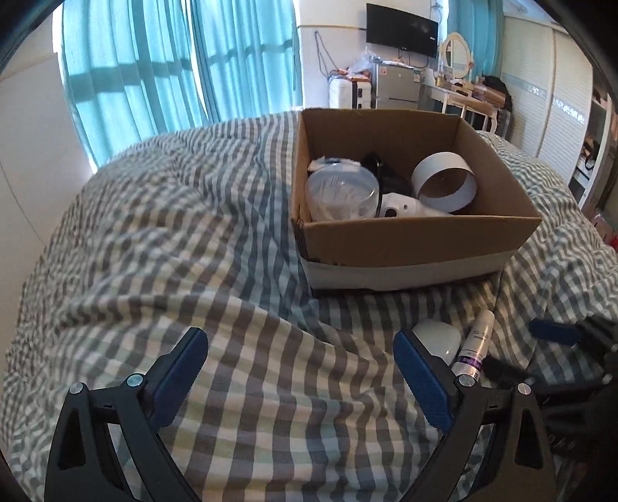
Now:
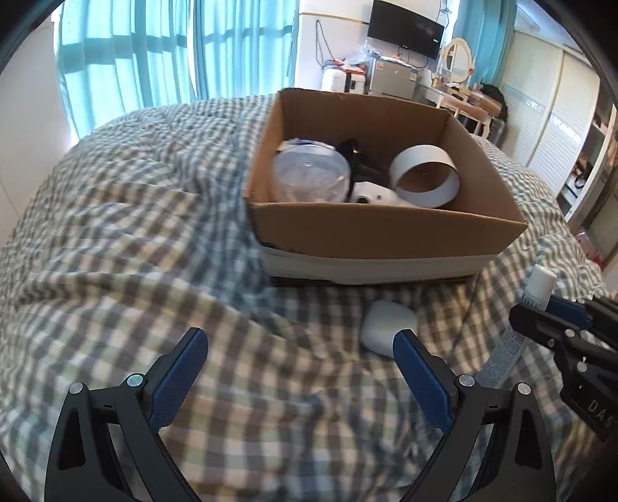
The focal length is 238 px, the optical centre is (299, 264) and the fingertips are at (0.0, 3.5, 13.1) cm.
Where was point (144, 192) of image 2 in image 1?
[182, 216]
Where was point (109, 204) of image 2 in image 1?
[149, 229]
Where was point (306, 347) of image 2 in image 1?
[353, 351]
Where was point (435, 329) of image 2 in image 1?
[466, 325]
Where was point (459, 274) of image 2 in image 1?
[484, 272]
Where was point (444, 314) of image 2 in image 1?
[473, 311]
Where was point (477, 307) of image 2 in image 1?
[503, 302]
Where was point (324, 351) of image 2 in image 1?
[368, 354]
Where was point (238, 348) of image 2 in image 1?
[294, 356]
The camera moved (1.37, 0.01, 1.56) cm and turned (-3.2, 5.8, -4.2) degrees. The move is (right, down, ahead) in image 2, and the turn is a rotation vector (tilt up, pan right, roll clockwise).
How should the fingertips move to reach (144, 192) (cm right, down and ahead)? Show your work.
In image 1: (182, 216)
Lens distortion: too large to triangulate
Depth by eye ~ 18.3 cm
Right of the camera ~ -14.7 cm
Down from the camera ~ -6.9 cm
Offset = (right, down, depth) - fingertips = (-14.7, -6.9, 18.3) - (0.0, 3.5, 13.1) = (-14.7, -10.4, 5.2) cm
Between the fingers? no
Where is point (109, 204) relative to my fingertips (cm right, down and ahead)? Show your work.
In image 1: (149, 229)
Lens distortion: too large to triangulate
Depth by eye ~ 15.7 cm
Right of the camera ~ -17.0 cm
Down from the camera ~ -5.3 cm
Offset = (right, down, depth) - fingertips = (-17.0, -5.3, 15.7) - (0.0, 3.5, 13.1) = (-17.0, -8.8, 2.6) cm
Between the fingers? no
